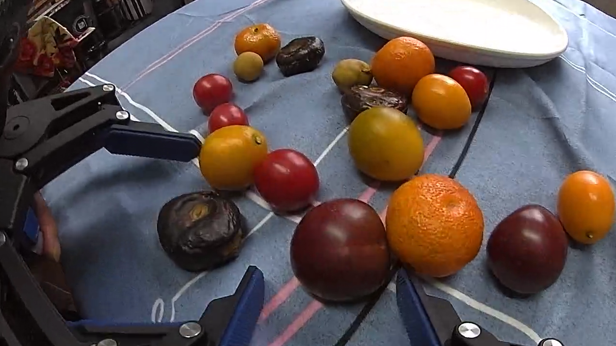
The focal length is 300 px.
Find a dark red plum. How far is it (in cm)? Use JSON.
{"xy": [340, 248], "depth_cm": 10.6}
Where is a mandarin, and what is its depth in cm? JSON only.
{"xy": [257, 42], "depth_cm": 23.1}
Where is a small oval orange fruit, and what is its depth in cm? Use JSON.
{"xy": [586, 206], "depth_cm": 10.9}
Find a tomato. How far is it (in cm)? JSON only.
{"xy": [470, 85], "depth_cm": 17.5}
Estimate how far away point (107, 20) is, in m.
2.512
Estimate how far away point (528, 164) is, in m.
0.157
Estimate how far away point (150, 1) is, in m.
2.114
